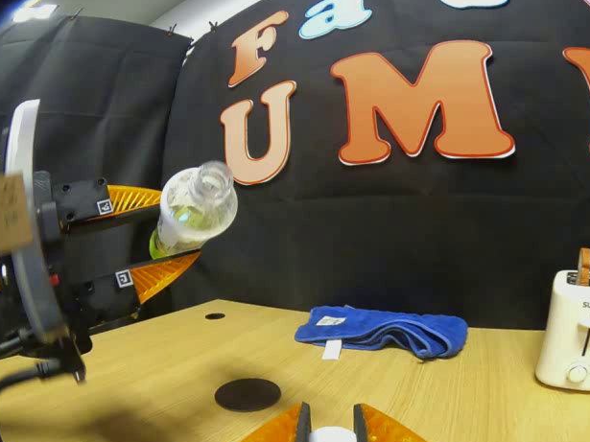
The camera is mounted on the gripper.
* **the coaster at (x=247, y=394) to the spot at (x=417, y=103) straight line (cm):** 65
* **the counter at (x=479, y=418) range from camera (cm):** 22
* **distance between the counter at (x=479, y=418) and the spot at (x=564, y=356) (cm):** 14
* **the spot at (x=141, y=226) z-depth (cm):** 108
* **depth at the coaster at (x=247, y=394) (cm):** 35
* **spatial distance the spot at (x=141, y=226) to the spot at (x=128, y=434) (cm):** 96
